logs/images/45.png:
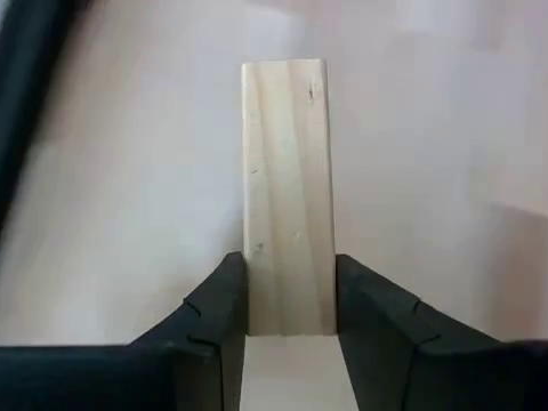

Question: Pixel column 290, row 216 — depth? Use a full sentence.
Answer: Looking through the camera, pixel column 290, row 216 is about 96 mm away.

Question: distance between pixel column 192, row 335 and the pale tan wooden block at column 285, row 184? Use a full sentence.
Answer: The distance of pixel column 192, row 335 from the pale tan wooden block at column 285, row 184 is about 48 mm.

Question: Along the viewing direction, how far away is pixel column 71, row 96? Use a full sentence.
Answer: Pixel column 71, row 96 lies at roughly 152 mm from the camera.

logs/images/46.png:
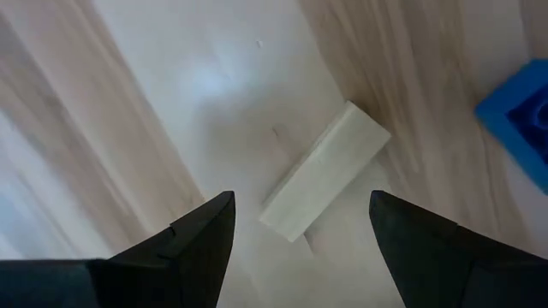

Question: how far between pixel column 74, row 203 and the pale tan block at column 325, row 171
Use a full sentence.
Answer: The 3D distance between pixel column 74, row 203 and the pale tan block at column 325, row 171 comes to 153 mm.

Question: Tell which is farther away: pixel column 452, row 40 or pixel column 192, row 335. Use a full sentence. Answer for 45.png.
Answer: Between pixel column 452, row 40 and pixel column 192, row 335, the one lying at greater depth is pixel column 452, row 40.

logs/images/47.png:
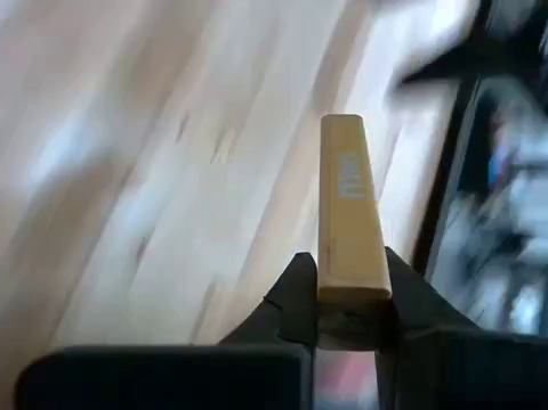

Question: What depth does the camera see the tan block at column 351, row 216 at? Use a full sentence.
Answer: Measured from the camera, the tan block at column 351, row 216 is 90 mm away.

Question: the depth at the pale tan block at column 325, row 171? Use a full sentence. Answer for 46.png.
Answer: As far as I can tell, the pale tan block at column 325, row 171 is 146 mm from the camera.

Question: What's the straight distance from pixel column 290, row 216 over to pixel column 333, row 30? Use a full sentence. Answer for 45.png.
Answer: Pixel column 290, row 216 and pixel column 333, row 30 sit about 100 mm from each other.

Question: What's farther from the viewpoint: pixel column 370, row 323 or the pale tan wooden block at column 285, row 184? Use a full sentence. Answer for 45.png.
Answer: Between the pale tan wooden block at column 285, row 184 and pixel column 370, row 323, the one that lies farther from the camera is the pale tan wooden block at column 285, row 184.

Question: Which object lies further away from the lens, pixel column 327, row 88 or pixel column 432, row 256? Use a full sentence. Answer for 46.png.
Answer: Between pixel column 327, row 88 and pixel column 432, row 256, the one lying at greater depth is pixel column 327, row 88.

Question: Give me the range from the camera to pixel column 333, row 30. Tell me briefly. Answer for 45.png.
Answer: The depth of pixel column 333, row 30 is 157 mm.

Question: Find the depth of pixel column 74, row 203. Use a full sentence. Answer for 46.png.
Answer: Measured from the camera, pixel column 74, row 203 is 169 mm away.

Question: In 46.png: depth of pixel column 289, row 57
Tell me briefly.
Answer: The depth at pixel column 289, row 57 is 141 mm.

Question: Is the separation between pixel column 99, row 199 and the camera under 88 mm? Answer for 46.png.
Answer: no

